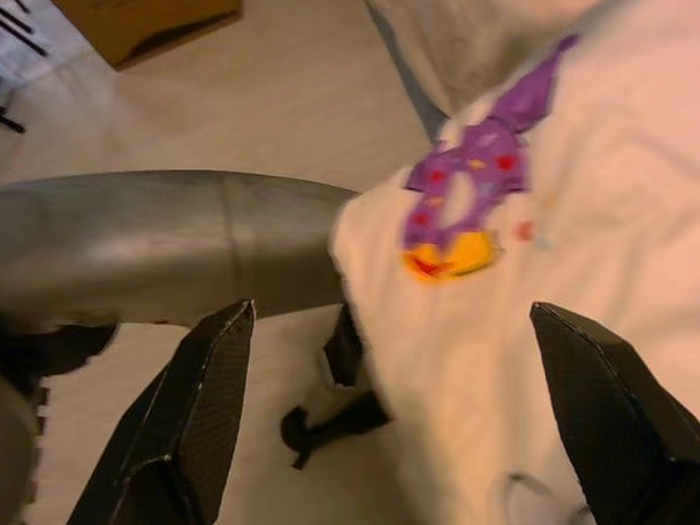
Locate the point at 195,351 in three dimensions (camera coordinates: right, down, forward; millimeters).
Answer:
(-28, 16, 86)

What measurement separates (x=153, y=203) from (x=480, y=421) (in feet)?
0.636

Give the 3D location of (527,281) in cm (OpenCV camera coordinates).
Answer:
(7.8, 0.8, 20.6)

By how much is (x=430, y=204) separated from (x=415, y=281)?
41 mm

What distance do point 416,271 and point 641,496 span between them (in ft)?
0.555

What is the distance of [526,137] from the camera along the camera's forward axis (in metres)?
0.224

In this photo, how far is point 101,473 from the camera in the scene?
0.066 meters

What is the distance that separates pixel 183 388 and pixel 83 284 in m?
0.194

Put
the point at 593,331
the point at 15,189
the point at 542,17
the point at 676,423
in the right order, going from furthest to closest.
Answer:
the point at 542,17
the point at 15,189
the point at 593,331
the point at 676,423

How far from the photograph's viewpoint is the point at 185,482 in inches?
2.83

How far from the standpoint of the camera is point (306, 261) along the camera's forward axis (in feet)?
0.934

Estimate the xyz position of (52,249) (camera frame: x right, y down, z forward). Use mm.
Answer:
(-145, -6, 232)

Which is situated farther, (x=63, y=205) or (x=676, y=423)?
(x=63, y=205)

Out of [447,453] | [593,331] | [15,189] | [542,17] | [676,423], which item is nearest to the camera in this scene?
[676,423]

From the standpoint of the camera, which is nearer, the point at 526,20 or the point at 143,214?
the point at 143,214

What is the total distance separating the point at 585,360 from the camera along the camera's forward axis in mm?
89

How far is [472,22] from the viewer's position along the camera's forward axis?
17.98 inches

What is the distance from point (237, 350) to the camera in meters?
0.099

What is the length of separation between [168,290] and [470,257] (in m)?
0.161

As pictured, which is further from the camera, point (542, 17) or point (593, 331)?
point (542, 17)

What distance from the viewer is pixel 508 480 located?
175 mm

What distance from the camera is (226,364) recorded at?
0.301 feet
